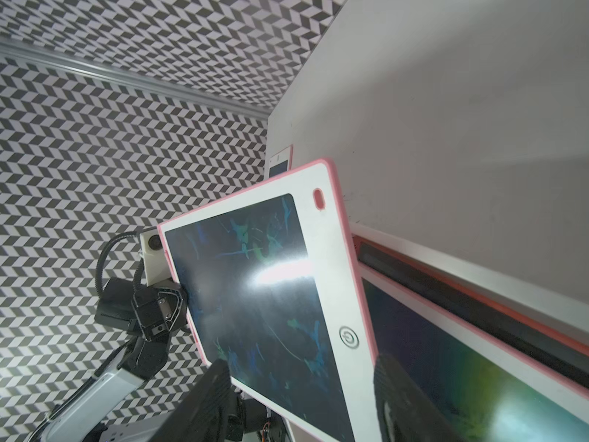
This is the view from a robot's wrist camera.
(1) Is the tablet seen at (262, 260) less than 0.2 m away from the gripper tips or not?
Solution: yes
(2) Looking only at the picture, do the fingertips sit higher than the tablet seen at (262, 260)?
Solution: no
